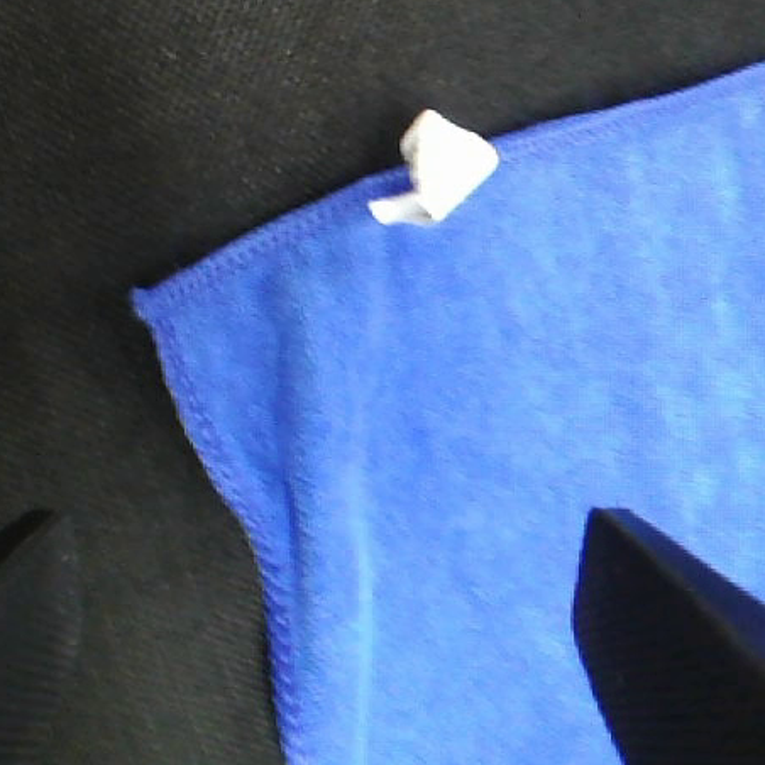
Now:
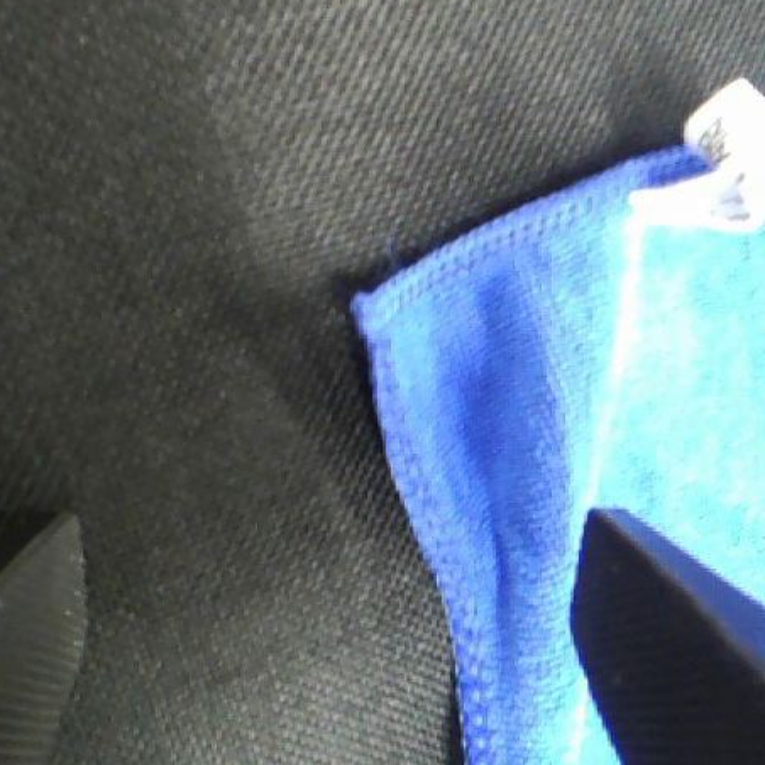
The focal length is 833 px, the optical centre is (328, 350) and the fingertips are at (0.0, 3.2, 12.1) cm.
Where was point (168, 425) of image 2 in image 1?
out of view
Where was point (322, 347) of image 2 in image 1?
[124, 333]
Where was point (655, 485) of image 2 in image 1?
[427, 440]
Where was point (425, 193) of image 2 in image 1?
[205, 208]
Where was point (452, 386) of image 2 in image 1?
[235, 360]
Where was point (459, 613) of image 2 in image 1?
[262, 551]
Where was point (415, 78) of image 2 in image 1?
[188, 118]
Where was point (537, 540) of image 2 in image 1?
[311, 483]
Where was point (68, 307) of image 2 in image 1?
out of view
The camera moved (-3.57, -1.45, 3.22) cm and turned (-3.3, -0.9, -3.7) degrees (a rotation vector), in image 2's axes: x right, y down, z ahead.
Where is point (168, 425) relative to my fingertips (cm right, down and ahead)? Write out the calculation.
In image 1: out of view, so can't triangulate
Estimated depth ≈ 12.5 cm
Right of the camera = (x − centre x) × depth ÷ focal length = (168 − 328) × 12.5 ÷ 833 = -2.4 cm
Down from the camera = (y − centre y) × depth ÷ focal length = (425 − 350) × 12.5 ÷ 833 = 1.1 cm
From the fingertips = (right, down, depth) − fingertips = (-2.4, 1.1, 12.5) − (0.0, 3.2, 12.1) = (-2.4, -2.1, 0.4) cm
Between the fingers? maybe
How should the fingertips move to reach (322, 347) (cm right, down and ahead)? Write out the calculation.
In image 1: (124, 333)
Lens distortion: small
Without the rotation = (124, 333) rotated by (3.3, 0.9, 3.7) degrees = (140, 272)
Parallax in x = 140 − 322 = -182 px
Pixels from centre = 140 − 328 = -188 px
Depth = (focal length × move right − pixels from centre × move ahead) ÷ parallax = (833 × (-3.57) − (-188) × 3.22) ÷ (-182) = (-2973.81 − (-605.36)) ÷ (-182) = -2368.45 ÷ (-182) = 13.0 cm
Right of the camera = (x − centre x) × depth ÷ focal length = (322 − 328) × 13.0 ÷ 833 = -0.1 cm
Down from the camera = (y − centre y) × depth ÷ focal length = (347 − 350) × 13.0 ÷ 833 = 0.0 cm
From the fingertips = (right, down, depth) − fingertips = (-0.1, 0.0, 13.0) − (0.0, 3.2, 12.1) = (-0.1, -3.2, 0.9) cm
Between the fingers? no
